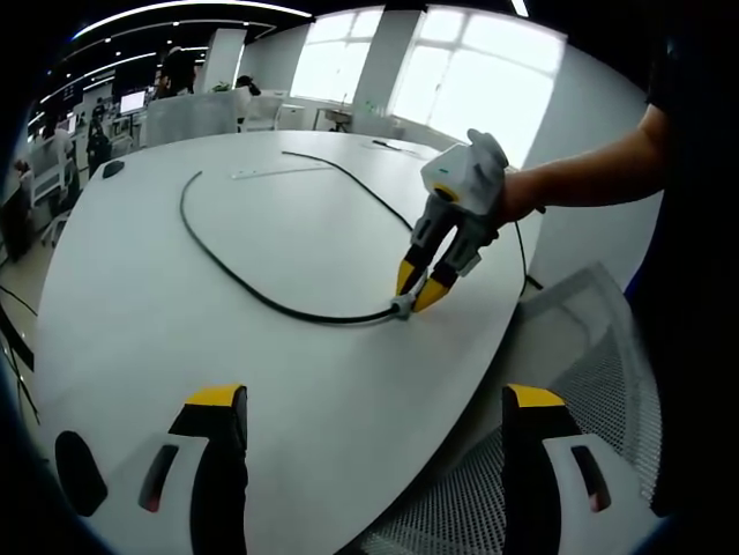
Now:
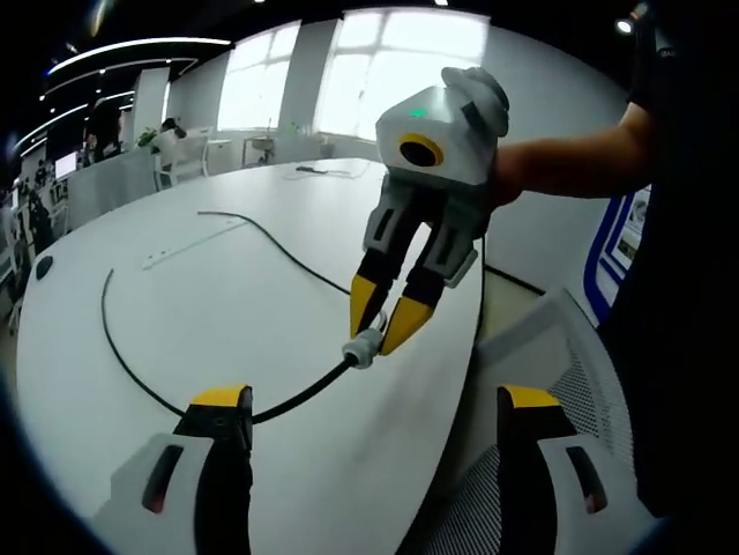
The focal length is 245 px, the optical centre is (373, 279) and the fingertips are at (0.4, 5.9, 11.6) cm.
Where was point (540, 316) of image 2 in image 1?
[578, 281]
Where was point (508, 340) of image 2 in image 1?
[549, 299]
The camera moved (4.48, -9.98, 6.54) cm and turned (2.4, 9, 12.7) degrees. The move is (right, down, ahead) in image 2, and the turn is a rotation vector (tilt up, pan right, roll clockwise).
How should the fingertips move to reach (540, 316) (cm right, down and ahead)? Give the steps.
Match in image 1: (578, 281)
Lens distortion: too large to triangulate
Depth ≈ 26.8 cm
Right of the camera ≈ 22.2 cm
Down from the camera ≈ 4.8 cm
Offset = (right, down, depth) − fingertips = (22.2, 4.8, 26.8) − (0.4, 5.9, 11.6) = (21.8, -1.1, 15.2) cm
Between the fingers? no
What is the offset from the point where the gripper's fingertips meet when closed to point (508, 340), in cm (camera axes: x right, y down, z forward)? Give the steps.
Match in image 1: (549, 299)
Lens distortion: too large to triangulate
Depth ≈ 30.3 cm
Right of the camera ≈ 19.2 cm
Down from the camera ≈ 8.6 cm
Offset = (right, down, depth) − fingertips = (19.2, 8.6, 30.3) − (0.4, 5.9, 11.6) = (18.8, 2.7, 18.7) cm
Between the fingers? no
